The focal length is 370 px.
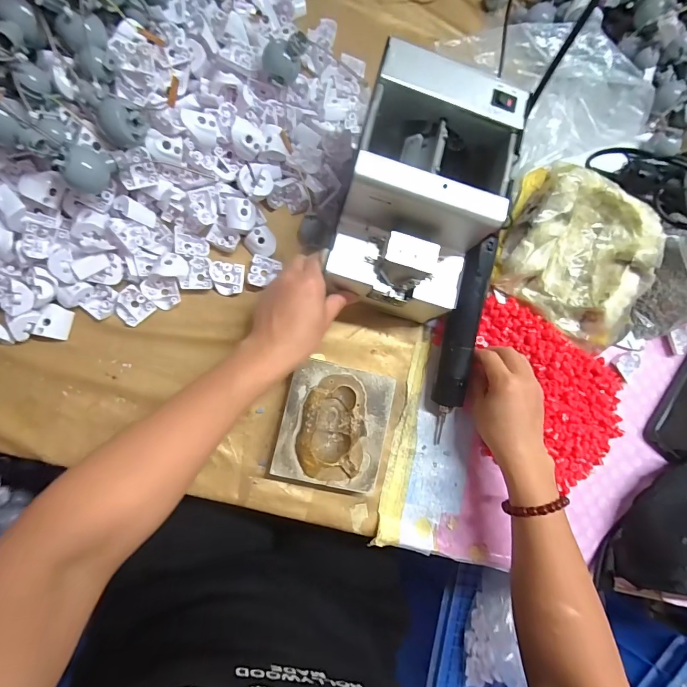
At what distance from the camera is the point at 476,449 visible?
408 millimetres

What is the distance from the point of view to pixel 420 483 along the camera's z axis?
39.6cm

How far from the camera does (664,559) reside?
0.375m

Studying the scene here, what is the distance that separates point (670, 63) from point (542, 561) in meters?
0.642

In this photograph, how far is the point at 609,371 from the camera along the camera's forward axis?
45.5 centimetres

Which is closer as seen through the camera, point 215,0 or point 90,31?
point 90,31

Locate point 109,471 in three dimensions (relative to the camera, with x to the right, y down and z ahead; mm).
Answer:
(-144, 79, 229)

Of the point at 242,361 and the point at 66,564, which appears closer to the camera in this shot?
the point at 66,564

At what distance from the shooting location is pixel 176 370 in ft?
1.247

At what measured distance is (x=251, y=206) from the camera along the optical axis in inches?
15.16

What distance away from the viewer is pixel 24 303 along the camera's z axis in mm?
337

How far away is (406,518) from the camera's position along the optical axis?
0.387m

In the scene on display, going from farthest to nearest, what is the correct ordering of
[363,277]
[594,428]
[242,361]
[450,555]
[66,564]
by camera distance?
1. [594,428]
2. [450,555]
3. [363,277]
4. [242,361]
5. [66,564]

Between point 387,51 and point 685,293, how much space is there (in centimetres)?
46.3

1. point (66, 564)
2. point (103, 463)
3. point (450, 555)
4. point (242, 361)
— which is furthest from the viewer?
point (450, 555)

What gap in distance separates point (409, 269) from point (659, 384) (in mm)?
390

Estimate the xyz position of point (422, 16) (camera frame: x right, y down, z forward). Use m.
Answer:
(0.107, -0.444, 0.507)

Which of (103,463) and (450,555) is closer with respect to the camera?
(103,463)

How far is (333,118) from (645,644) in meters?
0.996

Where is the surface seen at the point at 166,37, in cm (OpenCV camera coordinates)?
(-16.8, -29.0, 35.4)

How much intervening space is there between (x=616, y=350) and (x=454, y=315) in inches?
9.39

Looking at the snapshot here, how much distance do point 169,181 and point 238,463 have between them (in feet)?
0.944

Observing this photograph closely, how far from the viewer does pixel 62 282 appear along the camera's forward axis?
1.116 feet
